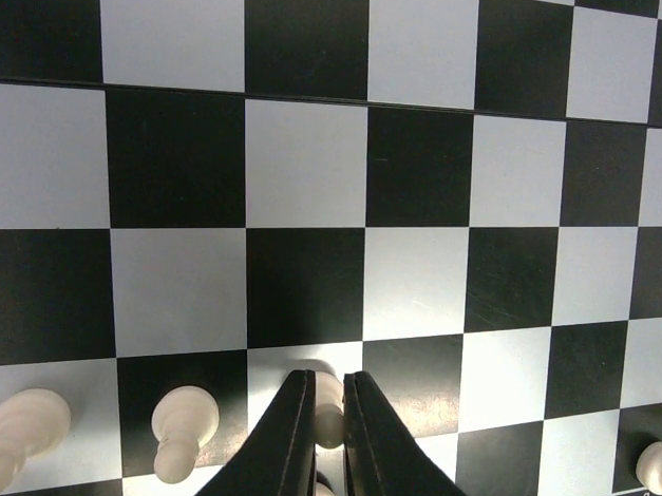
Between the point at <138, 406> and the point at <542, 196>, the one that comes first in depth is the point at <138, 406>.
The point at <178, 400> lies at roughly 0.10m from the camera.
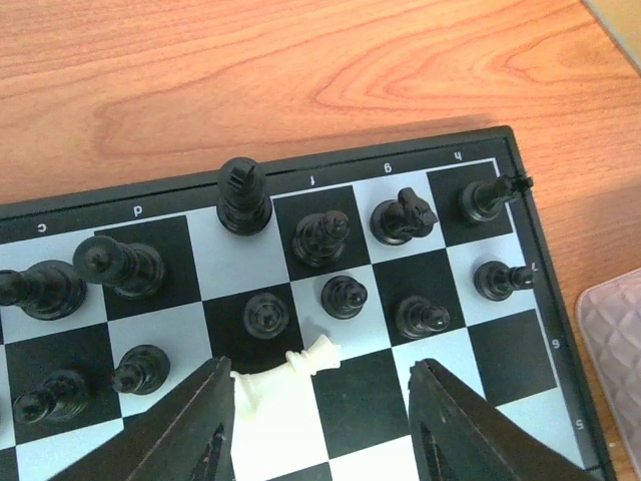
Between the point at <500, 49> and the point at <163, 80>, the one that comes first in depth is the point at <163, 80>.
The point at <376, 147> lies at roughly 0.16m from the camera.
